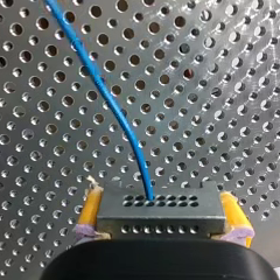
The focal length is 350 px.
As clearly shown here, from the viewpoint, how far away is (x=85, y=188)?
1.041 feet

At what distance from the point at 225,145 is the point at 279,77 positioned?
71mm

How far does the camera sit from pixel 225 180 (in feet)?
1.046

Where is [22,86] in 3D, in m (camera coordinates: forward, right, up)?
(0.284, -0.092, 0.042)

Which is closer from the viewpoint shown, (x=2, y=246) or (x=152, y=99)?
(x=152, y=99)

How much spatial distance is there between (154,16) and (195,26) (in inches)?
1.26

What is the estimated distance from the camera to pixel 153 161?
30.9cm

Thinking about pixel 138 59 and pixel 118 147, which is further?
pixel 118 147

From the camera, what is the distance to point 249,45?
28.0 cm

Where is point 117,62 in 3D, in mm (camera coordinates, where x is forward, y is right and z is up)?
(279, -18, 61)

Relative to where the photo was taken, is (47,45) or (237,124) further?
(237,124)

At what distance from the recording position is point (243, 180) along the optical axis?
0.319 meters

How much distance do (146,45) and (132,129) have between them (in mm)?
69

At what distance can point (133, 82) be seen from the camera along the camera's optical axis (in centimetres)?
28.4

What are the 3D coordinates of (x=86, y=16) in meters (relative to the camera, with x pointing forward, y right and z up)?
(0.267, -0.039, 0.091)

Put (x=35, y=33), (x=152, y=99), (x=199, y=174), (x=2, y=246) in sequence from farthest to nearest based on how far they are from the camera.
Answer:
1. (x=2, y=246)
2. (x=199, y=174)
3. (x=152, y=99)
4. (x=35, y=33)

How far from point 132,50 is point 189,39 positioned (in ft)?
0.149

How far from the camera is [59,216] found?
326mm

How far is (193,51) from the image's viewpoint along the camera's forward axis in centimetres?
27.7

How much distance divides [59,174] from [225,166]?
147 mm

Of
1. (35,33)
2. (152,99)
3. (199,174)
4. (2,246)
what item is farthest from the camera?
(2,246)

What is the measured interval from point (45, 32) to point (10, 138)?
0.301 feet

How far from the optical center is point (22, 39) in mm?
271
